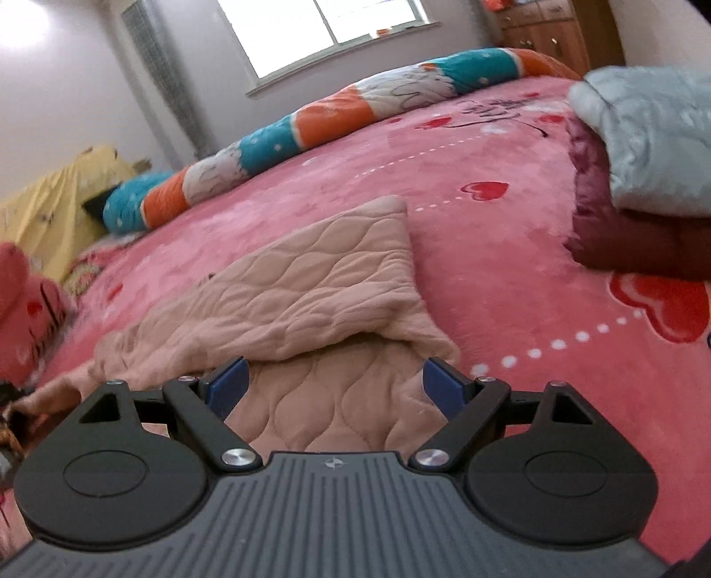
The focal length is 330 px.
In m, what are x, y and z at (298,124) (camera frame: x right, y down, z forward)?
(-0.117, -0.459, 0.864)

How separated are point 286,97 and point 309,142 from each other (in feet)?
5.281

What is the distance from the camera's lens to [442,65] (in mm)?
799

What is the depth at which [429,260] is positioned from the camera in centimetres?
28.3

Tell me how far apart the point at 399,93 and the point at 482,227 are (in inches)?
28.72

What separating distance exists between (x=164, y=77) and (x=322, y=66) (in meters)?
1.171

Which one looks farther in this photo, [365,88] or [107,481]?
[365,88]

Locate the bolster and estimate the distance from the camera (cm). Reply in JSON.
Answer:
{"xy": [311, 120], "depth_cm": 85.6}

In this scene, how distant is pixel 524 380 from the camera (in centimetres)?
16.4

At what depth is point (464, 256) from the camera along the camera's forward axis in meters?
0.269

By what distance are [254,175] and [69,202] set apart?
0.929 metres

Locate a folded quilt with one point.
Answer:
(653, 147)

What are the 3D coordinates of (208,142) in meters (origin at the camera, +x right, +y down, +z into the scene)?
(-1.001, -1.084, 2.211)

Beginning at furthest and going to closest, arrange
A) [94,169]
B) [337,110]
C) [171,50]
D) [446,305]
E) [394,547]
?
[171,50], [94,169], [337,110], [446,305], [394,547]

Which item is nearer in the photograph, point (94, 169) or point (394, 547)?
point (394, 547)

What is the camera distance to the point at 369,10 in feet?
5.968

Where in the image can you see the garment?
(307, 285)

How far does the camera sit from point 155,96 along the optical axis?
1.834 meters

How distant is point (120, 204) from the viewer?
1009 mm

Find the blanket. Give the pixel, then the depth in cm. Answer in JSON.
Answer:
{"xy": [489, 249], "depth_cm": 26.2}

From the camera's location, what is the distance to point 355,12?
6.009ft
